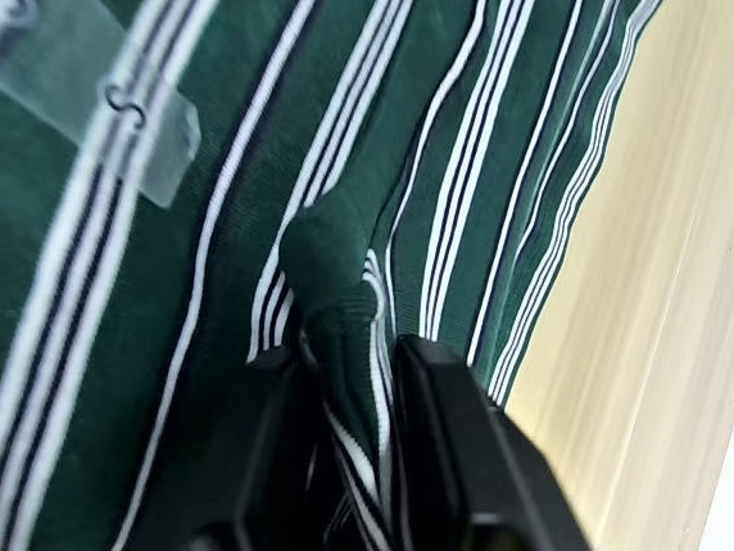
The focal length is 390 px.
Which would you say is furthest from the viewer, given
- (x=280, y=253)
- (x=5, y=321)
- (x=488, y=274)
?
(x=488, y=274)

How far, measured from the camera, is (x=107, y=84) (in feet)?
0.215

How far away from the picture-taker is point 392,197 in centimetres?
10.4

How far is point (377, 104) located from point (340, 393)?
0.070 m

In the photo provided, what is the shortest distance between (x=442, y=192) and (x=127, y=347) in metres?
0.089

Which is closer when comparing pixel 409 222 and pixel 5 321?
pixel 5 321

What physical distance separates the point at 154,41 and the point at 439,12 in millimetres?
72

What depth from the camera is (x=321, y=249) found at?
84 mm

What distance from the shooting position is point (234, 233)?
0.082 m

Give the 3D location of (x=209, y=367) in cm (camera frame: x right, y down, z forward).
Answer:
(-3.3, 2.0, 8.2)

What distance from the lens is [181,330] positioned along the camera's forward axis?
0.255 feet

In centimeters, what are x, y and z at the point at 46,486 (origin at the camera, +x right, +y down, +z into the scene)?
(-5.7, 3.7, 6.7)

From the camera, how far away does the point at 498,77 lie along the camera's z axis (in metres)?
0.125

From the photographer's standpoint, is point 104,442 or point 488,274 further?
point 488,274

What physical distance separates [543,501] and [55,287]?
82mm

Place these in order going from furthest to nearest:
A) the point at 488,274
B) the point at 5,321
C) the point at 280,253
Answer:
the point at 488,274, the point at 280,253, the point at 5,321

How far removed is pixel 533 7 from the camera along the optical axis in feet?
0.424

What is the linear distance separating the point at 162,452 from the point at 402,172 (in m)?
0.087

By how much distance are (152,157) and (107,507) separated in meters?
0.067

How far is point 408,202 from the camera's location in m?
0.109

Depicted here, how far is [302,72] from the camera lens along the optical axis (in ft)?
0.280

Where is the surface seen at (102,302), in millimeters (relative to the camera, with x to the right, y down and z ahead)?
(-46, 5, 69)
